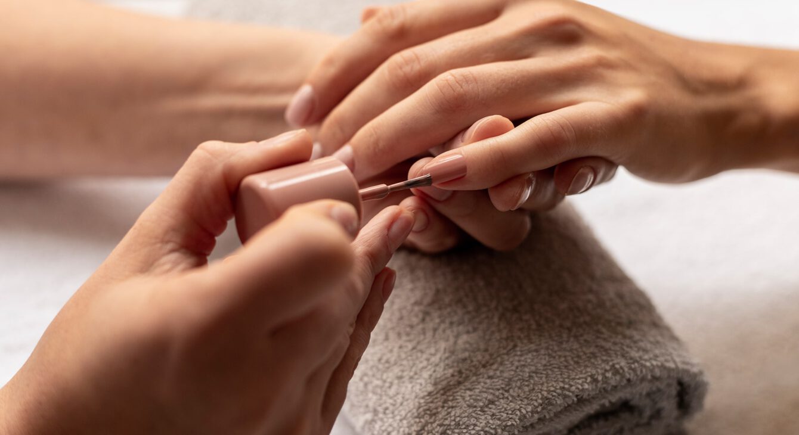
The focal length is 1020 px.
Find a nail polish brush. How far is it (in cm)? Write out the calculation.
Position in the image: (394, 188)
Endpoints: (361, 195), (432, 179)
Size in the image = sqrt((432 - 361)^2 + (195 - 179)^2) = 73 px
Actual size ≈ 2.1 cm
Depth = focal length * actual size / size in the image = 1020 * 2.1 / 73 = 29.3 cm
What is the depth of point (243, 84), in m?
0.40
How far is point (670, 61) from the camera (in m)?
0.35
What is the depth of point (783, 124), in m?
0.36
